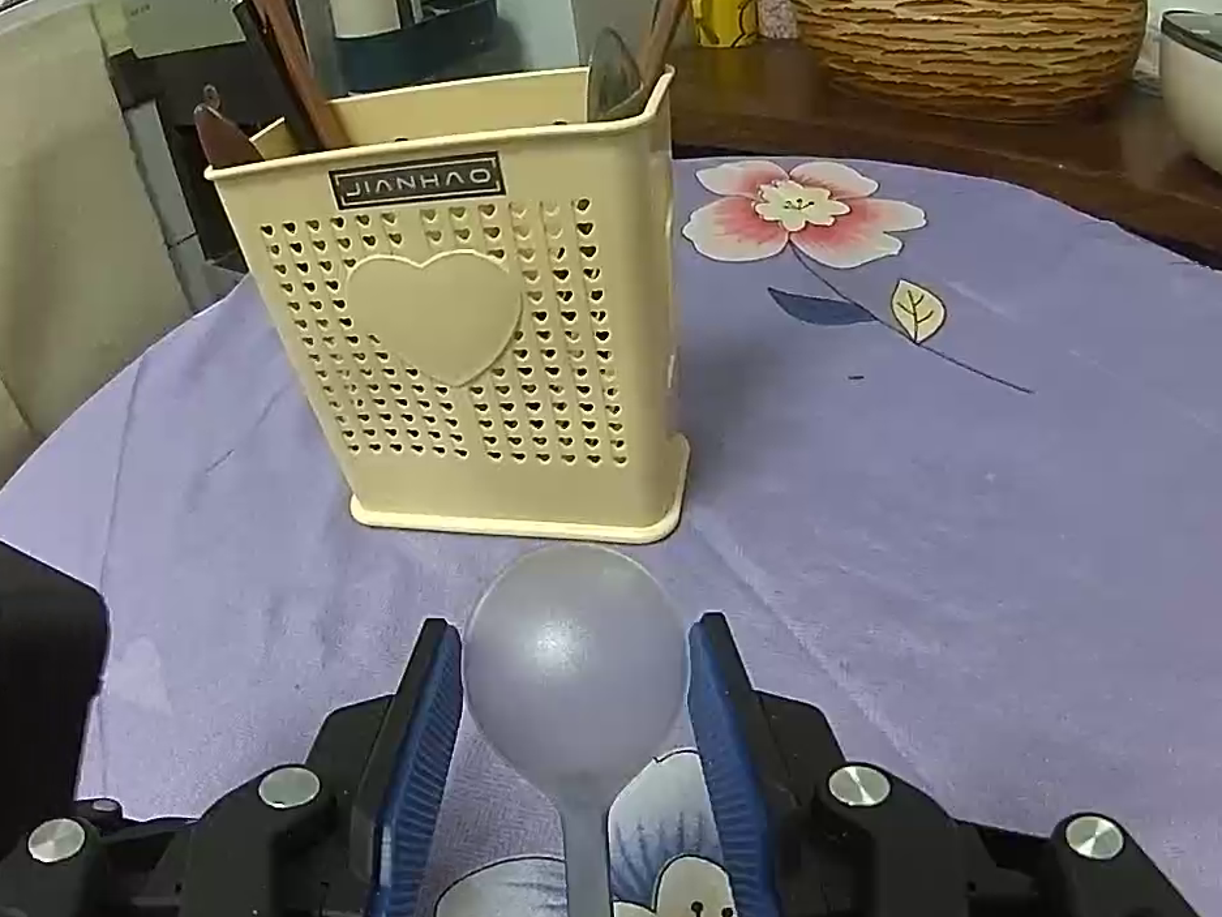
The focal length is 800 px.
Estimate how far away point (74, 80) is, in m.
0.796
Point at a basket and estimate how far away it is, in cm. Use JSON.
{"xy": [466, 281], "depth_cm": 23.2}
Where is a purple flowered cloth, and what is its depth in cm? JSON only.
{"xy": [1075, 522], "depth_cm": 25.7}
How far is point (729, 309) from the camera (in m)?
0.406
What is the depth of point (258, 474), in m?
0.351
